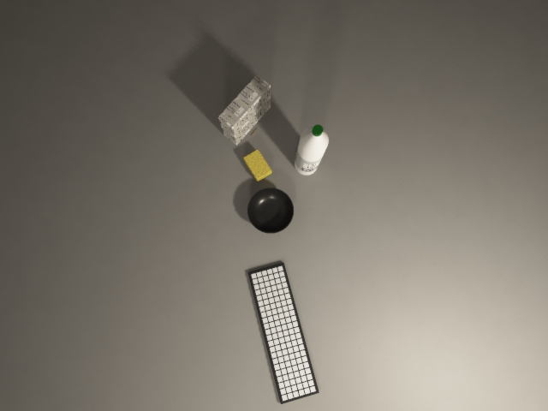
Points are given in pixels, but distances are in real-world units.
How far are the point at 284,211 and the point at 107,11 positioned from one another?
3.606 feet

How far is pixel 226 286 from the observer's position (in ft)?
3.85

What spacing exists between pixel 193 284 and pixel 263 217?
13.21 inches

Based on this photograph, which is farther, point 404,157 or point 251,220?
point 404,157

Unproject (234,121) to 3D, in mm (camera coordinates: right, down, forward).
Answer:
(-132, -280, 1121)

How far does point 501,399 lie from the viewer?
111.5cm

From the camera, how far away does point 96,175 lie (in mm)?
1245

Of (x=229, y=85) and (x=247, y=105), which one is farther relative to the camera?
(x=229, y=85)

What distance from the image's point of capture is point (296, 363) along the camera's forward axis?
3.659 feet

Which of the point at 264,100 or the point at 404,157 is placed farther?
the point at 404,157

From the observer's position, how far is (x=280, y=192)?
1201mm

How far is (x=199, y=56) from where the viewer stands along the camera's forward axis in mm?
1345

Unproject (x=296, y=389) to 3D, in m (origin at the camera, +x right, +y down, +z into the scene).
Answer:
(0.074, 0.597, 1.097)

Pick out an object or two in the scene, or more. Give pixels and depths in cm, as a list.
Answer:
- bowl (271,211): 122.4 cm
- keyboard (282,333): 113.3 cm
- box (246,110): 113.0 cm
- sponge (258,165): 122.0 cm

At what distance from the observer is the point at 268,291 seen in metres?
1.16

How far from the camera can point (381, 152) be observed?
4.189ft

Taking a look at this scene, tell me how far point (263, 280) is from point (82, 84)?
102.9 cm

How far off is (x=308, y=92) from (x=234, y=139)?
0.36 m
